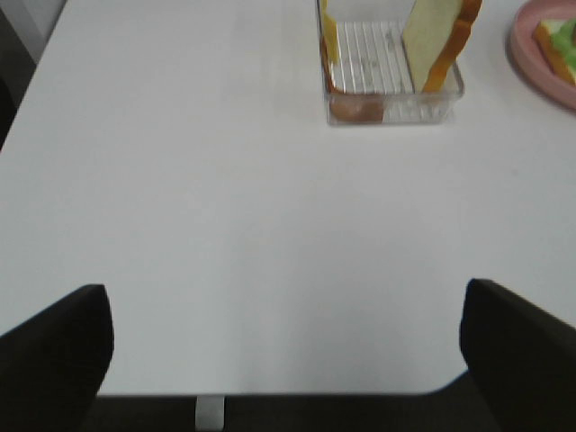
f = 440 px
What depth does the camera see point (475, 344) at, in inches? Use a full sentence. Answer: Along the camera's viewing axis, point (475, 344) is 4.5in out.
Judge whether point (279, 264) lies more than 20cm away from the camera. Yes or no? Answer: yes
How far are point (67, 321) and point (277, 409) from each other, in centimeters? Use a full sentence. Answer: The vector from point (67, 321) to point (277, 409) has a length of 25.6cm.
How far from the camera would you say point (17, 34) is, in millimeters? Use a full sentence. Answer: Point (17, 34) has a depth from the camera of 531mm.
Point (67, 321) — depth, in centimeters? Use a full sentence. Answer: In this image, the depth of point (67, 321) is roughly 9.7cm.
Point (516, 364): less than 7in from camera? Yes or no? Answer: yes
